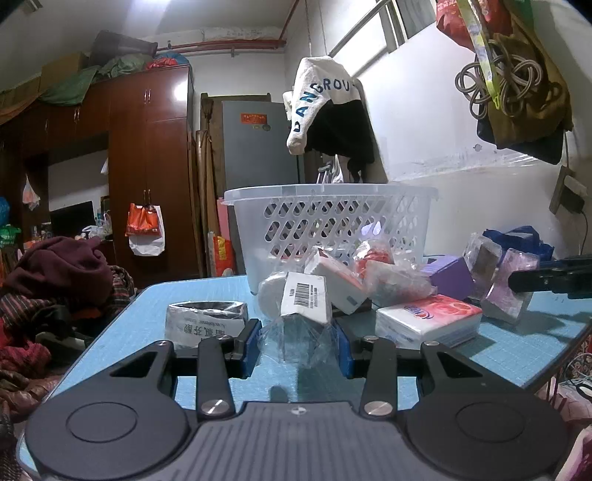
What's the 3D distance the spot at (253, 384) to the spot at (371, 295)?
11.7 cm
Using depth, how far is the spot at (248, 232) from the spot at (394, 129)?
120.6 cm
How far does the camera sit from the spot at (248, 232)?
32.0 cm
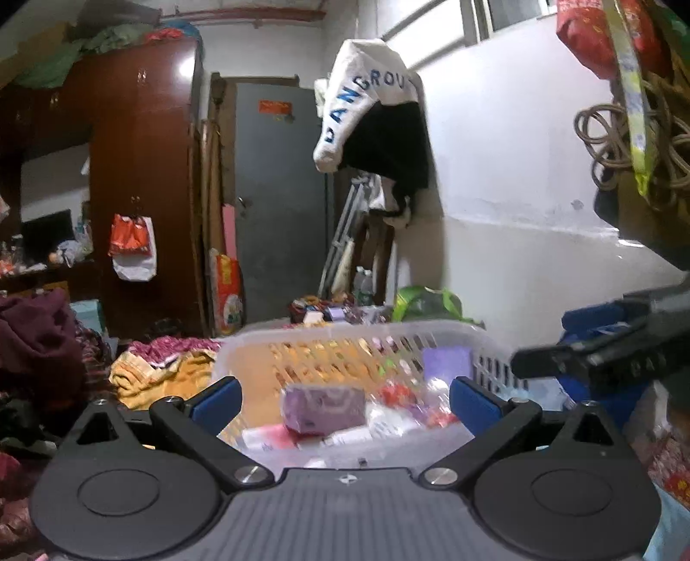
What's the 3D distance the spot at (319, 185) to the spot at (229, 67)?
143.2 cm
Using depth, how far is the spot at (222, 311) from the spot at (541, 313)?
219.2 cm
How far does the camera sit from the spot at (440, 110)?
109.3 cm
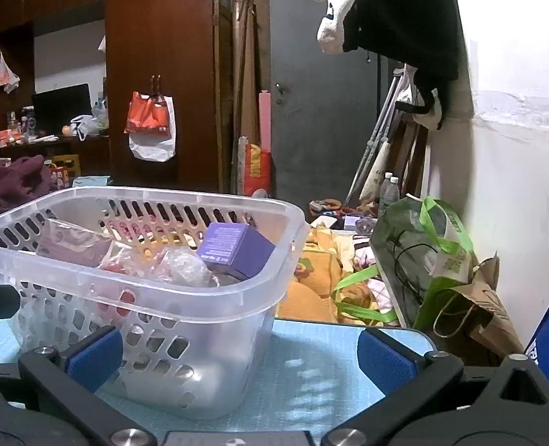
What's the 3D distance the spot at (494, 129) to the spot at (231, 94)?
198.4 cm
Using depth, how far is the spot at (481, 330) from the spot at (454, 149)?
76.1 cm
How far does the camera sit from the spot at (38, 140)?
246.9 cm
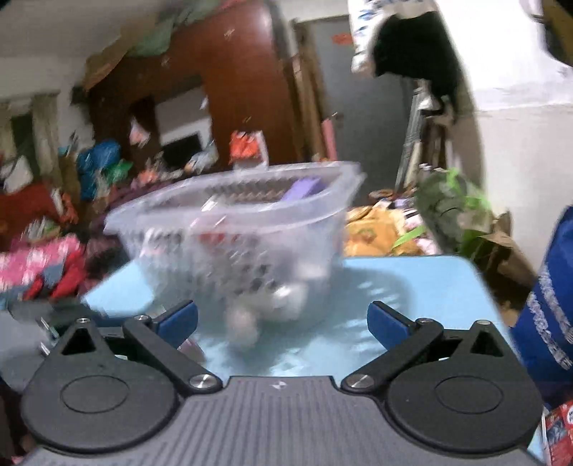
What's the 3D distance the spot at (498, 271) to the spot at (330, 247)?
59.7 cm
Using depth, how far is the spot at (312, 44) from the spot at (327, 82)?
47.4 cm
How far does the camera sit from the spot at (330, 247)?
24.9 cm
